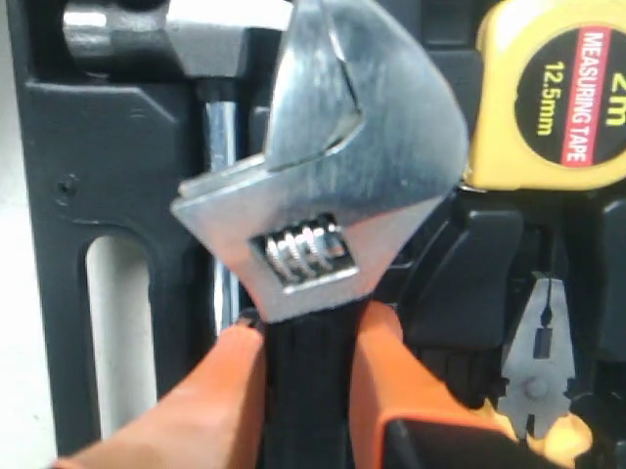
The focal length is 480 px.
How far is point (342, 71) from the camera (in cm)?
8.1
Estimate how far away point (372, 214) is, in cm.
9.2
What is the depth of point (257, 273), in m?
0.098
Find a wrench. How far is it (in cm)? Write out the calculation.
Position in the image: (323, 187)
Edges: (233, 270), (417, 43)
Span in the image = sqrt((417 - 233)^2 + (270 - 43)^2) = 292 px
True span: about 5.4 cm
Depth = focal length * true span / span in the image = 480 * 5.4 / 292 = 8.9 cm
